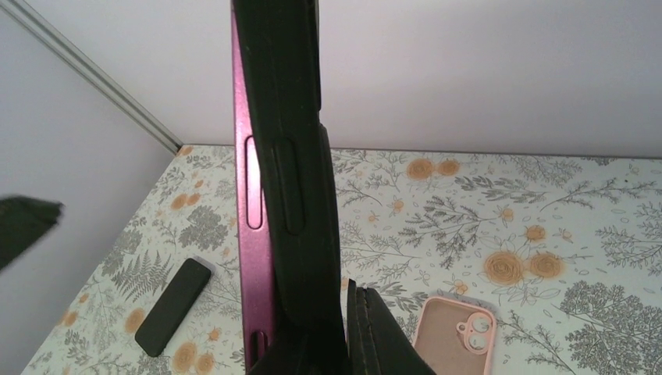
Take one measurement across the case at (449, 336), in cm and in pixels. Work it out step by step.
True span ≈ 7.6 cm
Endpoints: (416, 332), (493, 342)
Apparent span = √((493 - 416)² + (342 - 332)²) = 78 px
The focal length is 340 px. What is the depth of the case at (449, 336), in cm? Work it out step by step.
Depth = focal length × true span / apparent span = 340 × 7.6 / 78 = 33.1 cm
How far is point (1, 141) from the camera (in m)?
0.589
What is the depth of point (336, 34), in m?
0.392
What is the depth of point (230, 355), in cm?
44.8
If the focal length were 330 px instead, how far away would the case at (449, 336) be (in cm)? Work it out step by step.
Depth = focal length × true span / apparent span = 330 × 7.6 / 78 = 32.2 cm
